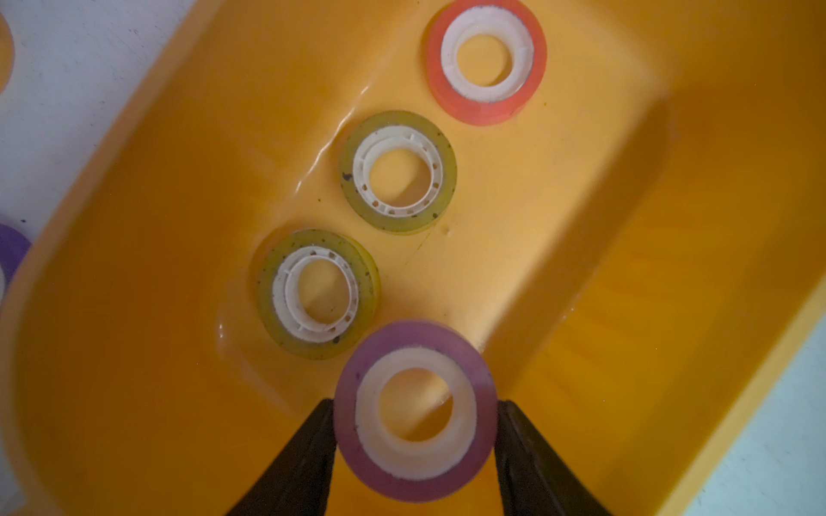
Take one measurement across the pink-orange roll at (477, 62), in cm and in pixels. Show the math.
True span ≈ 5.2 cm
Opposite edges: (426, 62), (546, 62)
Span in the image = 546 - 426 = 120 px
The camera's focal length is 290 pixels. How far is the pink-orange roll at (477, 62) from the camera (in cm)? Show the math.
Depth = focal length · true span / span in the image = 290 · 5.2 / 120 = 12.6 cm
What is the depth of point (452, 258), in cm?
13.3
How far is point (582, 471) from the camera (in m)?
0.093
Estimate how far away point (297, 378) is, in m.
0.132
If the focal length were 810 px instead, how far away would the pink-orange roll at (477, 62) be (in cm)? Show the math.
Depth = focal length · true span / span in the image = 810 · 5.2 / 120 = 35.1 cm
